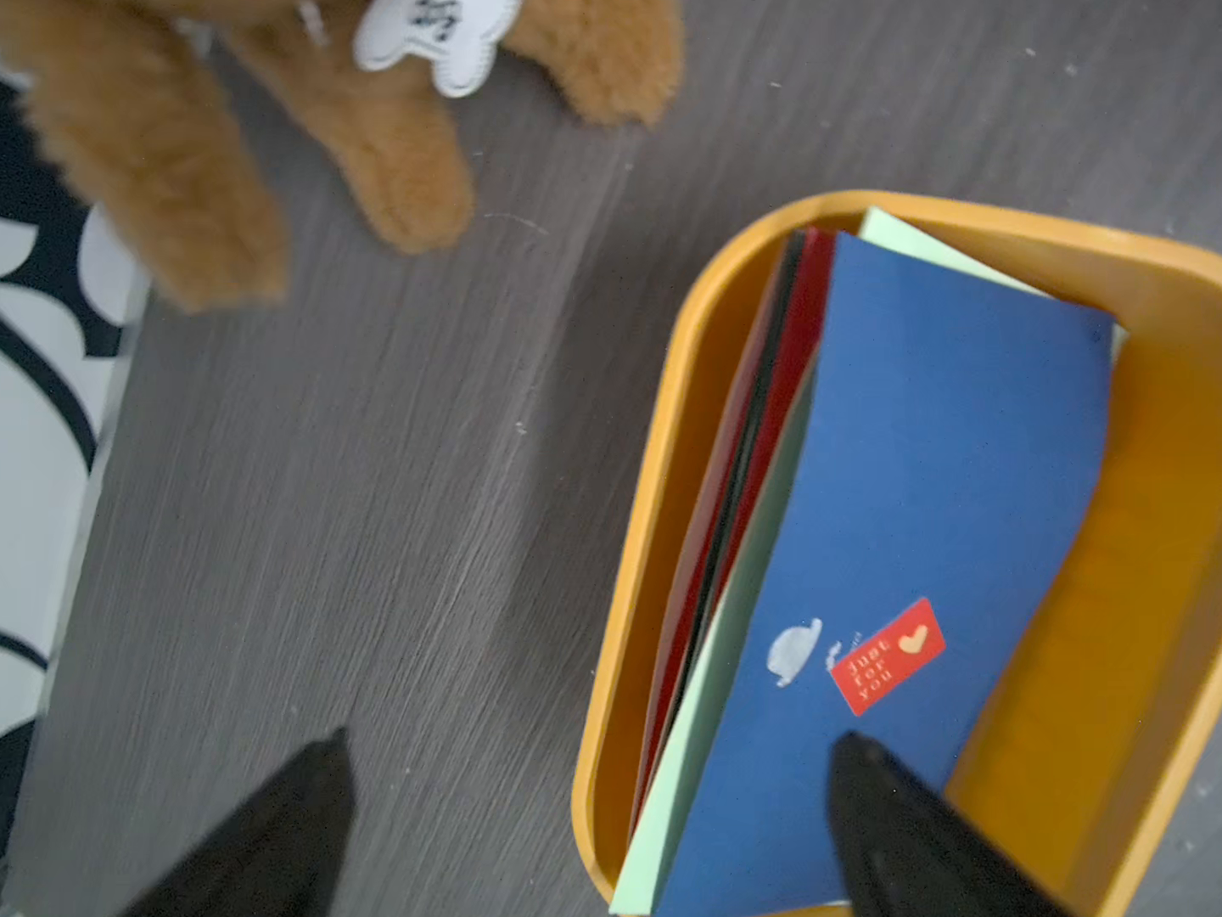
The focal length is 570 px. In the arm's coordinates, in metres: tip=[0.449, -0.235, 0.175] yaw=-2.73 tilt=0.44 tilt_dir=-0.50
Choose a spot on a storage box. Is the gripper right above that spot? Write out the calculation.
Storage box: at (1104, 708)
Spot straight below the gripper: (654, 587)
Gap right in the picture ~ 0.138 m
Gap up in the picture ~ -0.035 m
Picture right, in the arm's axes = (cos(yaw), sin(yaw)) = (cos(-2.73), sin(-2.73)) = (-0.916, -0.400)
Picture up, in the arm's axes = (-sin(yaw), cos(yaw)) = (0.400, -0.916)
Move = gap right * picture right + gap up * picture up = 0.138 * (-0.916, -0.400) + (-0.035) * (0.400, -0.916) = (-0.140, -0.023) m
New position = tip + move = (0.449, -0.235) + (-0.140, -0.023) = (0.309, -0.258) m
Length of the move = sqrt((-0.140)**2 + (-0.023)**2) = 0.142 m
Lined up (within 0.02 m)? 0.142 >= 0.02, so no
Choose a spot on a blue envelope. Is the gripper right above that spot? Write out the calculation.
Blue envelope: at (957, 421)
Spot straight below the gripper: (654, 587)
Gap right in the picture ~ 0.082 m
Gap up in the picture ~ 0.050 m
Picture right, in the arm's axes = (cos(yaw), sin(yaw)) = (cos(-2.73), sin(-2.73)) = (-0.916, -0.400)
Picture up, in the arm's axes = (-sin(yaw), cos(yaw)) = (0.400, -0.916)
Move = gap right * picture right + gap up * picture up = 0.082 * (-0.916, -0.400) + 0.050 * (0.400, -0.916) = (-0.055, -0.079) m
New position = tip + move = (0.449, -0.235) + (-0.055, -0.079) = (0.394, -0.314) m
Length of the move = sqrt((-0.055)**2 + (-0.079)**2) = 0.096 m
Lined up (within 0.02 m)? 0.096 >= 0.02, so no
